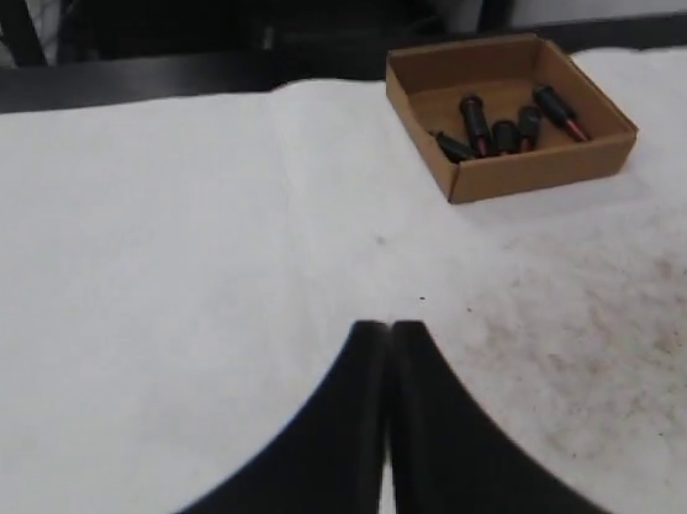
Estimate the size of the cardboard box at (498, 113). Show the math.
Physical size ≈ 16.8 cm
Endpoints: (408, 130), (603, 95)
Size in the image = √((603 − 408)² + (130 − 95)²) = 198 px
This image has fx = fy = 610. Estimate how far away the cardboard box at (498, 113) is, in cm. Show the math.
Depth = focal length × physical size ÷ size in the image = 610 × 16.8 ÷ 198 = 51.8 cm
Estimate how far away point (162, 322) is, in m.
0.359
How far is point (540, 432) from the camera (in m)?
0.328
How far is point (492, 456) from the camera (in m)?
0.072
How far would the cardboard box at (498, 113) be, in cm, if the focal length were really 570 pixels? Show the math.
Depth = focal length × physical size ÷ size in the image = 570 × 16.8 ÷ 198 = 48.4 cm
